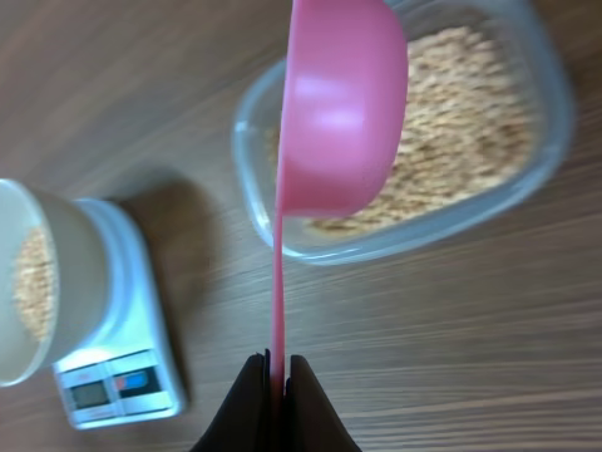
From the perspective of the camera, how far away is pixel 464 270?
0.831 feet

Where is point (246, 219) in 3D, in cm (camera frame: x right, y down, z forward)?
(-4.4, -0.6, 32.6)

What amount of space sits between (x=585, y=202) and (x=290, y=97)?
0.202 meters

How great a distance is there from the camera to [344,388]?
287mm

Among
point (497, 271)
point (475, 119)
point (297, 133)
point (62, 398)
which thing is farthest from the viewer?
point (62, 398)

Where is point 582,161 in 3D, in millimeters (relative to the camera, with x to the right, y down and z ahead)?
(152, -35, 227)

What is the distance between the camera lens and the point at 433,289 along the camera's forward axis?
261mm

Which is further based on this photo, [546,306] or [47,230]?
[47,230]

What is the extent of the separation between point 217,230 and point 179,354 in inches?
4.67

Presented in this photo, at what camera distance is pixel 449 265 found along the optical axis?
0.257 m

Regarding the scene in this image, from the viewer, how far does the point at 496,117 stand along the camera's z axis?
0.217 metres

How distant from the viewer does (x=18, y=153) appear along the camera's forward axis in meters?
0.486

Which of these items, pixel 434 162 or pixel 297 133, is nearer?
pixel 297 133

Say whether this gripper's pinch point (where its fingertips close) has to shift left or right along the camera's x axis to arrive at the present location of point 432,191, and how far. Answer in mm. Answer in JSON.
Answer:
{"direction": "right", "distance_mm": 80}

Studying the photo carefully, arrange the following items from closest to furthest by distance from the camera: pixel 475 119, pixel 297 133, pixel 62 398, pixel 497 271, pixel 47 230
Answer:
pixel 297 133 → pixel 475 119 → pixel 497 271 → pixel 47 230 → pixel 62 398

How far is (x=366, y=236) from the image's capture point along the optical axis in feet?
0.695

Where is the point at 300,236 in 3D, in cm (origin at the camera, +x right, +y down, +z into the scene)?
(-0.1, 0.6, 22.9)

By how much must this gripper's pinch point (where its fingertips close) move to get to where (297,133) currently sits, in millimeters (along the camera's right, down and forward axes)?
(5, -57, 6)

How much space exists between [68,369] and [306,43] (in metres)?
0.427

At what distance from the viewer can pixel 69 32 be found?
44.0 centimetres

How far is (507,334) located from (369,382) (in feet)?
0.305

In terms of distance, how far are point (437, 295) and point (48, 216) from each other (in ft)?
0.916

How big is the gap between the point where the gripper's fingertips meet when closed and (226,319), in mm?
250

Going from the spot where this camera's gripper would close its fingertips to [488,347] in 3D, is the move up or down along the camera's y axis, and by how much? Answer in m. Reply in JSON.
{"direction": "down", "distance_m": 0.037}

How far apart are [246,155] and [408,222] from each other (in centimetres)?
10.3

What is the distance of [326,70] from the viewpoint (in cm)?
9.9

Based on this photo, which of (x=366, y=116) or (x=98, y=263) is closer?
(x=366, y=116)
